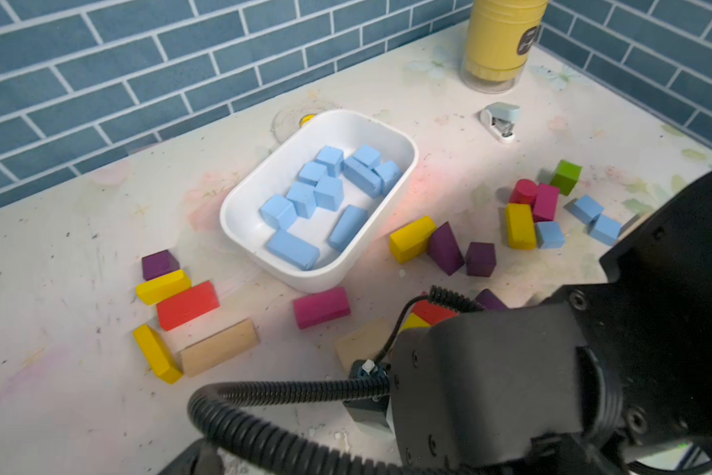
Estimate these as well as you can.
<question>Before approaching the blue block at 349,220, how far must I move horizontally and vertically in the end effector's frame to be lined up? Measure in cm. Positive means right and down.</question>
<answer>[-4.5, 8.4]</answer>
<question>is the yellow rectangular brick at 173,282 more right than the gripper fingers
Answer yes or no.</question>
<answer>no</answer>
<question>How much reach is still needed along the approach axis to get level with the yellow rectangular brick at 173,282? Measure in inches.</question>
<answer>10.4</answer>
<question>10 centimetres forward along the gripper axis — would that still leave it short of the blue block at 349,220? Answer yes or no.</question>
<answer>yes</answer>
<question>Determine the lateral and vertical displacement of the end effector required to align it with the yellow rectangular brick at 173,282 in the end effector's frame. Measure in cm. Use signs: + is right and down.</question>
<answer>[-23.7, 11.9]</answer>
